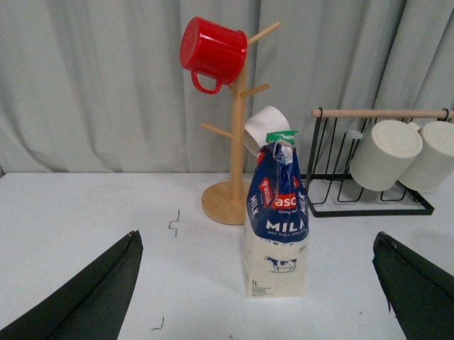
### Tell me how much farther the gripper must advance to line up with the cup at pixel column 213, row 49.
31.1 cm.

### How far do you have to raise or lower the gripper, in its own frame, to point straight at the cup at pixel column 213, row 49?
Up by 2.7 cm.

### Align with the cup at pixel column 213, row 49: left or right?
Left.

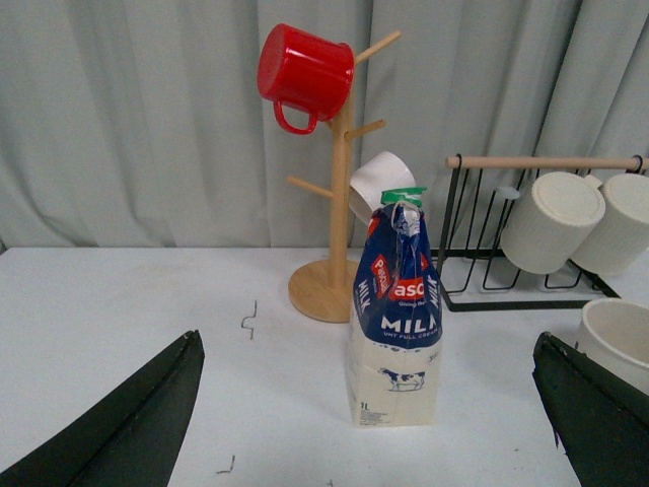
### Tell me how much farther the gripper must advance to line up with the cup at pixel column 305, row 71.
31.0 cm.

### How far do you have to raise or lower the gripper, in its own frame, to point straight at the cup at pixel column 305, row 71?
Up by 2.7 cm.

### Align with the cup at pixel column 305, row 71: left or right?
Left.

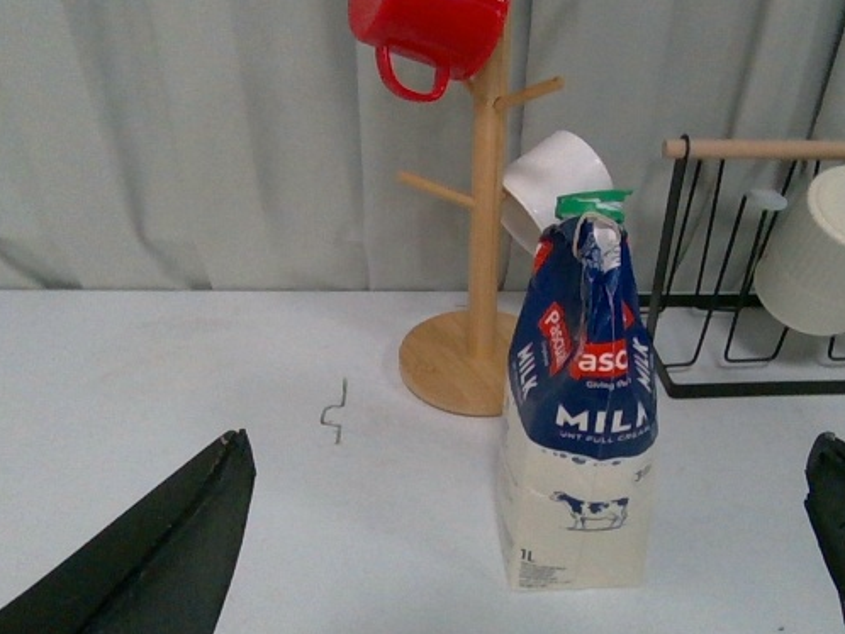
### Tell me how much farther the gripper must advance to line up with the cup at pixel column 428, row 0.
31.0 cm.

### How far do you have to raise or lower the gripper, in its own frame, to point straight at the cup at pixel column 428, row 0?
Up by 2.6 cm.

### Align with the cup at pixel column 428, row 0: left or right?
Left.

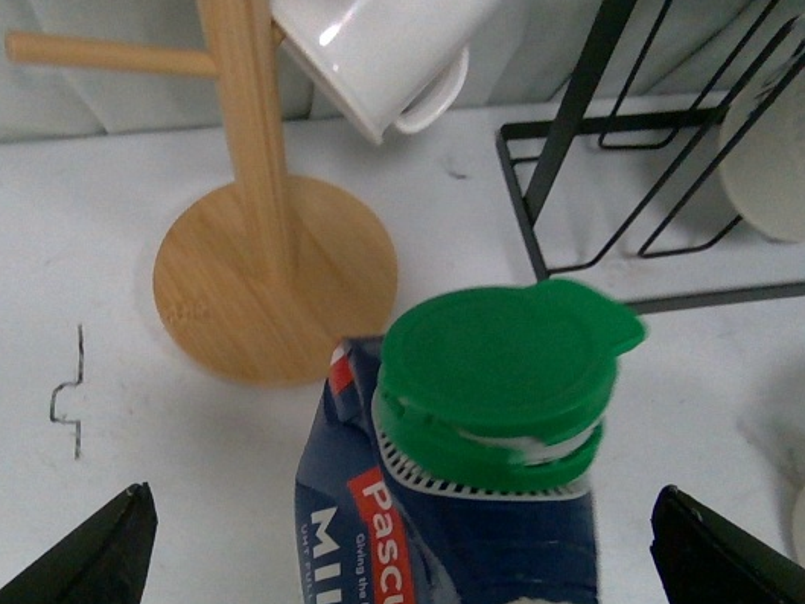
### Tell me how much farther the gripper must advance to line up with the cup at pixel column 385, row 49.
14.5 cm.

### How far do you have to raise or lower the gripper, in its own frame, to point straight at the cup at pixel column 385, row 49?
Up by 5.9 cm.

